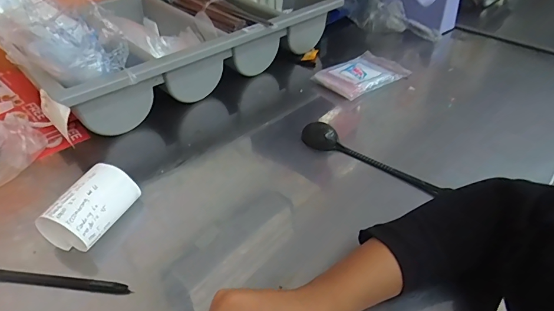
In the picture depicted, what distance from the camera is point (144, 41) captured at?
53.1 centimetres

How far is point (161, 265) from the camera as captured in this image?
1.173ft

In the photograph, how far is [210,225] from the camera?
1.268ft

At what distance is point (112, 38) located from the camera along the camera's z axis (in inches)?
16.68

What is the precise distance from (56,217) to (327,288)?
0.814 feet

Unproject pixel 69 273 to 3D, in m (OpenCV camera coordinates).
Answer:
(-0.193, 0.110, 0.344)

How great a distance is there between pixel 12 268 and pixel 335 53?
2.237 ft

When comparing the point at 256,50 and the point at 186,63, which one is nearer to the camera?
the point at 186,63

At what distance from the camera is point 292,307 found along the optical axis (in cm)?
26.0

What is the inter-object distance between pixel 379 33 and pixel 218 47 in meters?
0.404

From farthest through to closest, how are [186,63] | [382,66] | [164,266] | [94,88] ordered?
[382,66]
[186,63]
[94,88]
[164,266]

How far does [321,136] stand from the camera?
1.567 feet

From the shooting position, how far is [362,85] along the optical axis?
57.2 cm

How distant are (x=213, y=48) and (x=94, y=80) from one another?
17.0 cm

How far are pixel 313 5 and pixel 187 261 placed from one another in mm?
533

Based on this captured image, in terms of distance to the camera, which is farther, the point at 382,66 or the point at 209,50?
the point at 382,66

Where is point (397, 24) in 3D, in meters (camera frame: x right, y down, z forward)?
(0.245, -0.267, 0.755)

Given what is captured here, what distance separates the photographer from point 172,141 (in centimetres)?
56.6

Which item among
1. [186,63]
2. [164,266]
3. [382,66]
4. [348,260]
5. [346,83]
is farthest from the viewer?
[382,66]

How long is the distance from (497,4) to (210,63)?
710 millimetres

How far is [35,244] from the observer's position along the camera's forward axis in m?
0.369

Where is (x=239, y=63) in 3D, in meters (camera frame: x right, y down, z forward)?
(-0.059, -0.145, 0.585)

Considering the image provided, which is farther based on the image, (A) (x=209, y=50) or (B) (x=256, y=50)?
(B) (x=256, y=50)
